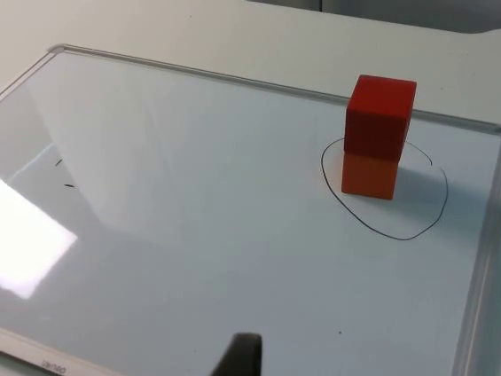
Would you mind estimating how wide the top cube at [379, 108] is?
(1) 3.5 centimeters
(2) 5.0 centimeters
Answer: (2) 5.0 centimeters
